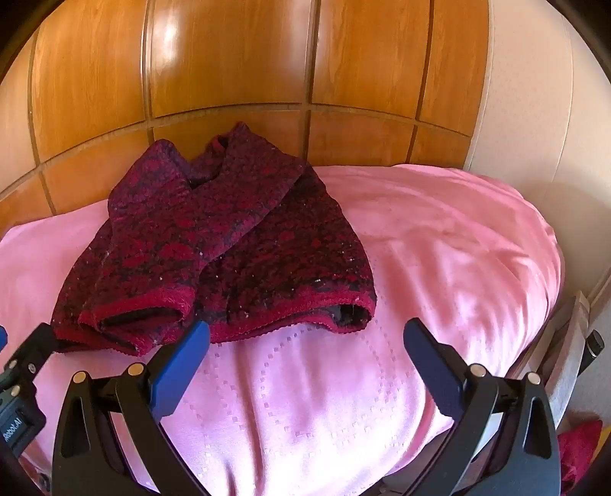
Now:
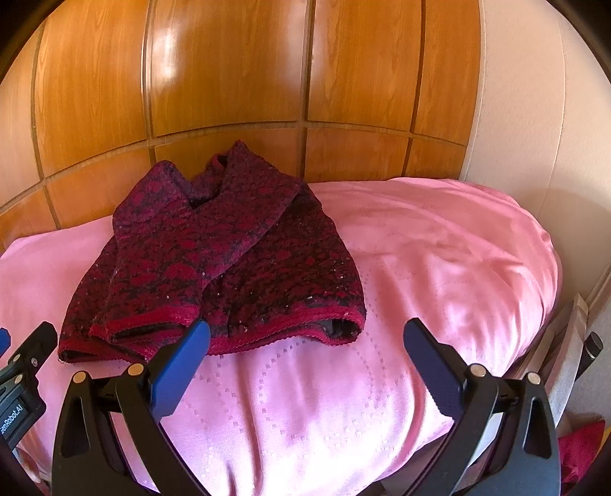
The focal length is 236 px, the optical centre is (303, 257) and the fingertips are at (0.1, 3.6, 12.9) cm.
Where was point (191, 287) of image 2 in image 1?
[187, 268]
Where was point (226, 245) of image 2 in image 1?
[226, 225]
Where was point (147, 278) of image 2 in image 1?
[140, 259]
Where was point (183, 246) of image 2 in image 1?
[180, 225]
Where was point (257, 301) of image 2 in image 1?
[259, 285]
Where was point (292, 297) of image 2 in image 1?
[298, 280]
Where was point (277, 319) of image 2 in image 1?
[281, 304]
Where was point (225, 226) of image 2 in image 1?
[225, 205]
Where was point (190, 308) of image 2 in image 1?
[185, 291]
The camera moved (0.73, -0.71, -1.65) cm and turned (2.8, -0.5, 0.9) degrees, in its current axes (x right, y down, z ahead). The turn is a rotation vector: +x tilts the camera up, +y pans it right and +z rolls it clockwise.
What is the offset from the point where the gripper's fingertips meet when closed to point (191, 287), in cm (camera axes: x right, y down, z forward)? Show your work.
Same point in image 1: (187, 268)
Lens distortion: small
With the camera's turn undone = (187, 268) rotated by (-2.8, 0.5, -0.9) degrees = (189, 281)
Parallax in y = 281 - 287 = -6 px, too small to triangulate
Estimated depth: about 16.8 cm
Right of the camera: about -8.7 cm
Down from the camera: about 2.4 cm
Offset = (right, down, depth) - fingertips = (-8.7, 2.4, 16.8) - (0.1, 3.6, 12.9) = (-8.8, -1.2, 3.9) cm
Between the fingers? no
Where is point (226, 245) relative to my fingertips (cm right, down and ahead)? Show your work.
Same point in image 1: (226, 225)
Lens distortion: small
With the camera's turn undone = (226, 225) rotated by (-2.8, 0.5, -0.9) degrees = (228, 238)
Parallax in y = 238 - 245 = -7 px, too small to triangulate
Estimated depth: about 25.0 cm
Right of the camera: about -8.4 cm
Down from the camera: about -1.3 cm
Offset = (right, down, depth) - fingertips = (-8.4, -1.3, 25.0) - (0.1, 3.6, 12.9) = (-8.5, -4.9, 12.1) cm
Between the fingers? no
